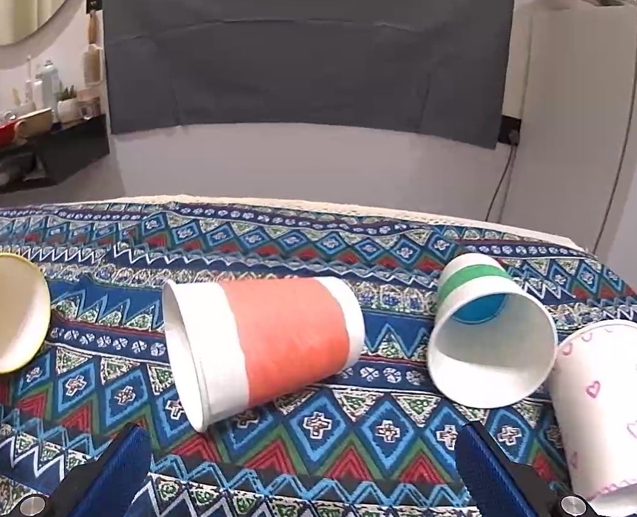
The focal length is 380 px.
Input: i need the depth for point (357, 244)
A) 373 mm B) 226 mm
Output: A) 373 mm
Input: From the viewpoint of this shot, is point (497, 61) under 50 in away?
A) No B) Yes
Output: B) Yes
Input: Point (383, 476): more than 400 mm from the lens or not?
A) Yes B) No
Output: B) No
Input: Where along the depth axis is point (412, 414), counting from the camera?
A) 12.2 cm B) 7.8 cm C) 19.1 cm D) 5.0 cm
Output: C) 19.1 cm
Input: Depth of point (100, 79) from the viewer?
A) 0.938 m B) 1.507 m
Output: A) 0.938 m
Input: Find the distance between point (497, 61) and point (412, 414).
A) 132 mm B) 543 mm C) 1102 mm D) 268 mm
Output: C) 1102 mm
